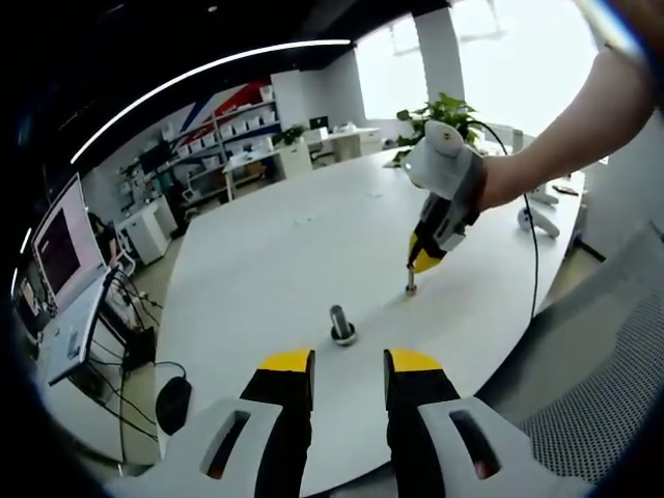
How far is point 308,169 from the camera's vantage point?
3.032m

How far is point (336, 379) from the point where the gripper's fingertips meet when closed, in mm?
175

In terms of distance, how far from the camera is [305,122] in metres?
5.003

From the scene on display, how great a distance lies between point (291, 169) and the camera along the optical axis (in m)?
2.935

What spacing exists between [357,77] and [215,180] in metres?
4.051

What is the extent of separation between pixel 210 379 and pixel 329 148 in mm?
4833

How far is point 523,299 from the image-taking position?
28.3 cm

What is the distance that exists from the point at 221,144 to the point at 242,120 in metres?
0.813

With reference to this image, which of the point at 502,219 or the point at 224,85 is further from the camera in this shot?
the point at 224,85

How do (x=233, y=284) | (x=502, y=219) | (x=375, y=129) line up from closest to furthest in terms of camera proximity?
(x=233, y=284) → (x=502, y=219) → (x=375, y=129)

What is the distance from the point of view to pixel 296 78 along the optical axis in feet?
14.189

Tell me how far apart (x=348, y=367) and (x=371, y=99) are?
15.227ft

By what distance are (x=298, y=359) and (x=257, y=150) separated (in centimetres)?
366.0

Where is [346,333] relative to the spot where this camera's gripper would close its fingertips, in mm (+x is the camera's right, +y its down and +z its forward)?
(3, 60, 164)

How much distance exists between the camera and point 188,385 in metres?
0.241

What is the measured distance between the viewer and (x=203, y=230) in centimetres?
77.8

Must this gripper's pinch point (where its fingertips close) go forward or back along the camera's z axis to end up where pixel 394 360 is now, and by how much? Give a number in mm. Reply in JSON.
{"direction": "back", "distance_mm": 38}

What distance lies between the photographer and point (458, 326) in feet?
0.929

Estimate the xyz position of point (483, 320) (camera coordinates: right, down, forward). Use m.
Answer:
(0.213, 0.103, 0.279)

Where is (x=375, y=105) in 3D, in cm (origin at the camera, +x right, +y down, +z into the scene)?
(57.8, -290.9, 360.7)

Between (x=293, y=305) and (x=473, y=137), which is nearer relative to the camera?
(x=293, y=305)

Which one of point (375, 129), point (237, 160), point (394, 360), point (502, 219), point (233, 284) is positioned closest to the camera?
point (394, 360)

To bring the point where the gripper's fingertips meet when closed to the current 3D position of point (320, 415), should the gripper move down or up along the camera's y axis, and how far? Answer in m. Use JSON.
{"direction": "down", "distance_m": 0.149}

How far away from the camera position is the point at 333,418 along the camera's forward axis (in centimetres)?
21.0

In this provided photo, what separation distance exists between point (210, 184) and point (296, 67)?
3787mm

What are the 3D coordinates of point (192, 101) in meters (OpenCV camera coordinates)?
(-3.889, -3.849, 3.525)

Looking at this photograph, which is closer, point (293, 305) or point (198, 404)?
point (198, 404)
